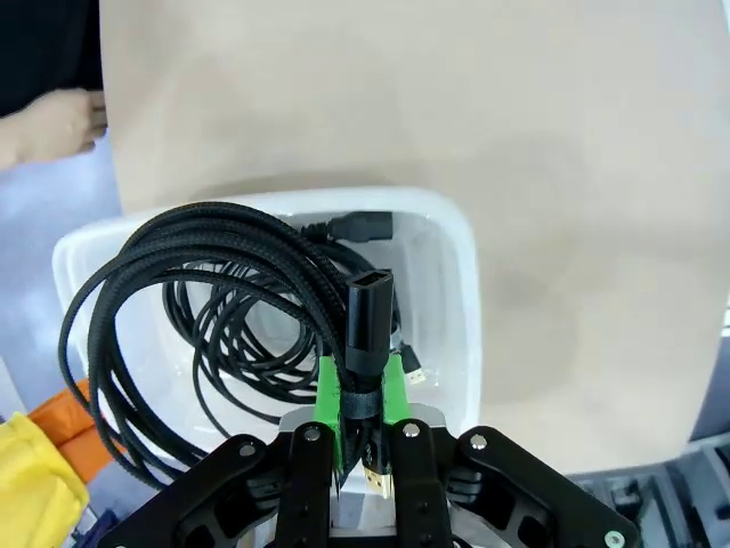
When you look at this picture and think about how far things are from the camera, which would you say is nearer, the surface at (706,119) or the surface at (81,161)? Tell me briefly.

That would be the surface at (706,119).

distance camera the surface at (610,485)
Tell me briefly.

Estimated at 118.7 centimeters.

From this vantage point, how far off is the surface at (201,248)? Tell me briefly.

Roughly 13.6 centimeters.

